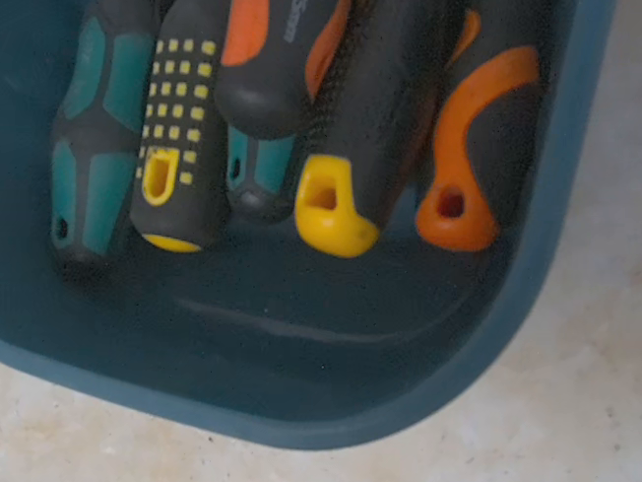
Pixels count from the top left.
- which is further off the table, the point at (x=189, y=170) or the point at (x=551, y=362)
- the point at (x=189, y=170)
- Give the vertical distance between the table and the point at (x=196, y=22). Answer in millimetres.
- 25 mm
